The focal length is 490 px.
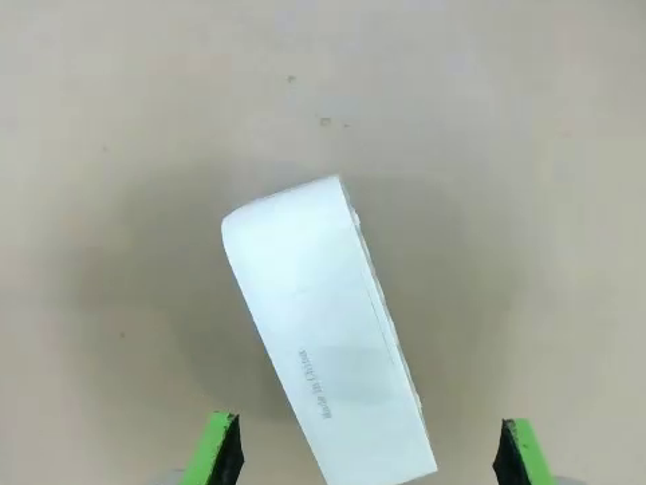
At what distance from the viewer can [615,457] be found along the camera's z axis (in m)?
0.263

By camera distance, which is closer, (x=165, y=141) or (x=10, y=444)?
(x=165, y=141)

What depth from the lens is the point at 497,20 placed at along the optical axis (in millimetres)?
218

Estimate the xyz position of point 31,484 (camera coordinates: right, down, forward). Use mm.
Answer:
(-220, 175, 283)

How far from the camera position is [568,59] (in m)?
0.220

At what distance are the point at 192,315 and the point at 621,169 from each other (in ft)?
0.811

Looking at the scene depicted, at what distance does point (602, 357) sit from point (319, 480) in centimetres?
18.7

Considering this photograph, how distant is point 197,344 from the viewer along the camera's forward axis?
25.4 centimetres

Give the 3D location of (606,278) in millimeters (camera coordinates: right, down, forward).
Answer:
(159, 18, 240)

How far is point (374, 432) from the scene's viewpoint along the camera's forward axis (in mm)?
191

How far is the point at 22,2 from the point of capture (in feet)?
0.720

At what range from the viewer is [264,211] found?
179 millimetres

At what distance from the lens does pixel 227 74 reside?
22.8 cm

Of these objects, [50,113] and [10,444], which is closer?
[50,113]

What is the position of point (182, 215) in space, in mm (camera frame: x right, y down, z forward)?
(-72, -15, 242)

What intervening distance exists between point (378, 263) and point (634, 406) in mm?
198

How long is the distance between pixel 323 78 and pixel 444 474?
0.779ft

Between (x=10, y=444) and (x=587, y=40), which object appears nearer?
(x=587, y=40)

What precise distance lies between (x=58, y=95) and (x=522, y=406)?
1.041 ft

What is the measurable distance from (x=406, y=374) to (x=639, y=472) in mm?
234

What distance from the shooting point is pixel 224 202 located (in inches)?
9.44
